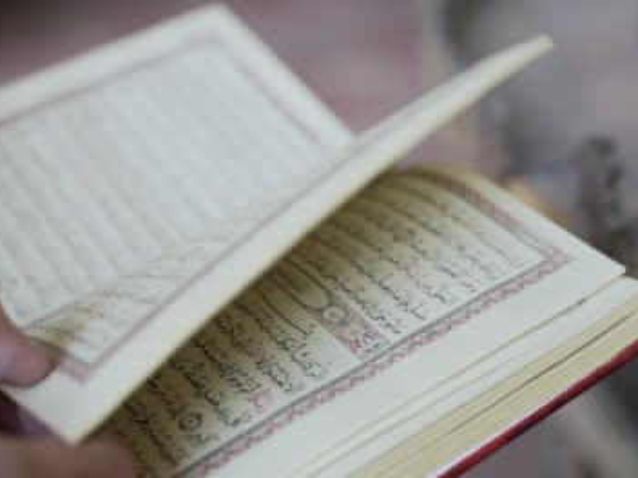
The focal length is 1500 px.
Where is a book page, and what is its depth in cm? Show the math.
Pixel: (222, 267)
Edges: (29, 408), (544, 38)
Apparent size = √((544 - 29)² + (408 - 38)²) = 634 px
Actual size ≈ 18.5 cm
Depth = focal length · actual size / apparent size = 1500 · 18.5 / 634 = 43.8 cm
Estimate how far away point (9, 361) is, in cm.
43.2
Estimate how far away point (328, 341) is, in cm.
46.8
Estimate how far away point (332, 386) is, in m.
0.450
